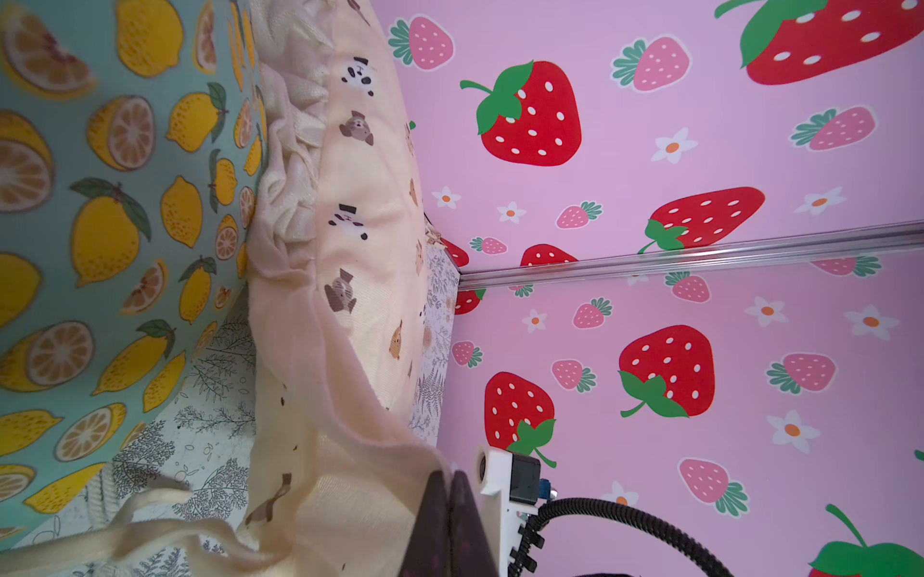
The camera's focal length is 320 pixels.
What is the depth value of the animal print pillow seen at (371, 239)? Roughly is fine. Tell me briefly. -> It's roughly 26 cm from the lens.
